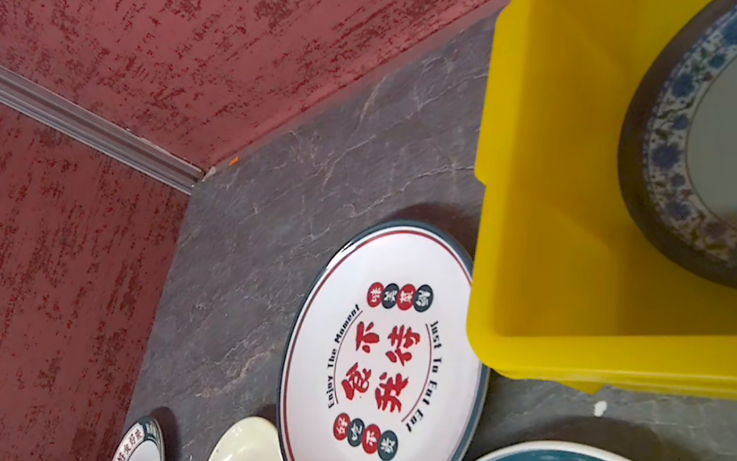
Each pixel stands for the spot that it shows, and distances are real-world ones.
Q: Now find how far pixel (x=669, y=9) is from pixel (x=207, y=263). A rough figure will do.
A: 554 mm
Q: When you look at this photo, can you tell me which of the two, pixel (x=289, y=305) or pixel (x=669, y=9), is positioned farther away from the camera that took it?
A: pixel (x=289, y=305)
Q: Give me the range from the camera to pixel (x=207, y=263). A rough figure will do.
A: 688 mm
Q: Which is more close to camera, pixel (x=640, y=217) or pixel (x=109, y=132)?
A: pixel (x=640, y=217)
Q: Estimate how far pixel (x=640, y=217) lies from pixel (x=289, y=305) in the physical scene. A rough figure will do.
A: 325 mm
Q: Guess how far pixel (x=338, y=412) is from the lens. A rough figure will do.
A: 390 mm
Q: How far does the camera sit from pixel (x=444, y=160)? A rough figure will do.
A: 419 mm
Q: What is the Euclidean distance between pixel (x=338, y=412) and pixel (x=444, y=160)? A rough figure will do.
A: 197 mm
